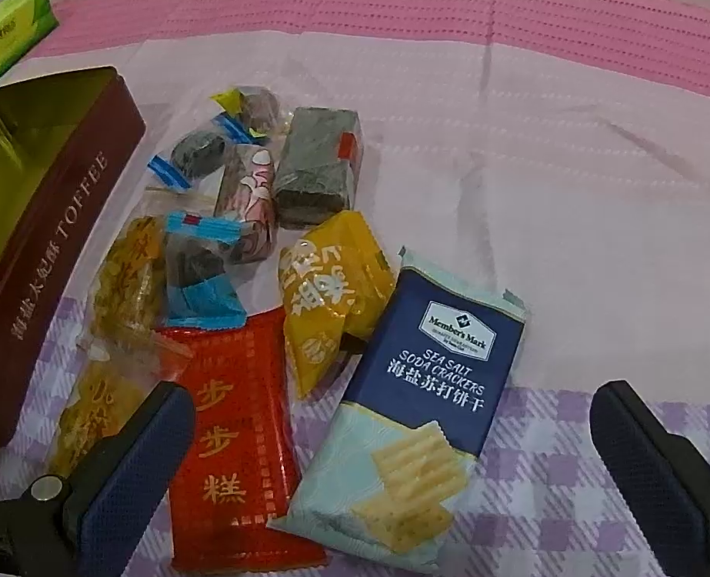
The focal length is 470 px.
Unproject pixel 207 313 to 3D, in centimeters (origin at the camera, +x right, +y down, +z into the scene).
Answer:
(-6.6, 1.2, 20.6)

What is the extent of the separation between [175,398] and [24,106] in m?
0.34

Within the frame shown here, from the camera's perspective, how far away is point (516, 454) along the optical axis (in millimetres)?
169

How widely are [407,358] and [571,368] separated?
72mm

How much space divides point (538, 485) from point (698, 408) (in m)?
0.08

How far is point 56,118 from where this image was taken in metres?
0.30

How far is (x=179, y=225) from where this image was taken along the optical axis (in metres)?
0.21

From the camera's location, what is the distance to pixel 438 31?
1.034 feet

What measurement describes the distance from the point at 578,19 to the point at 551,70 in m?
0.09

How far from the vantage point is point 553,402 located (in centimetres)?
17.7

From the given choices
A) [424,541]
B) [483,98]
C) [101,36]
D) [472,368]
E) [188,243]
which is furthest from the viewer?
[101,36]

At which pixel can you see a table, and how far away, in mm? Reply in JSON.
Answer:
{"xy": [665, 203], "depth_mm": 218}

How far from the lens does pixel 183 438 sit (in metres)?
0.10

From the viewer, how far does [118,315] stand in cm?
19.9

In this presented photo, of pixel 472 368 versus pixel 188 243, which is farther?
pixel 188 243

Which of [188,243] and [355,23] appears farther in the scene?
[355,23]

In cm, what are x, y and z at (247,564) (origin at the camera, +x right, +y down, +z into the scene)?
(-4.2, 10.5, 15.5)

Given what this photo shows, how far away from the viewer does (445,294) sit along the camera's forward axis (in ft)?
0.61
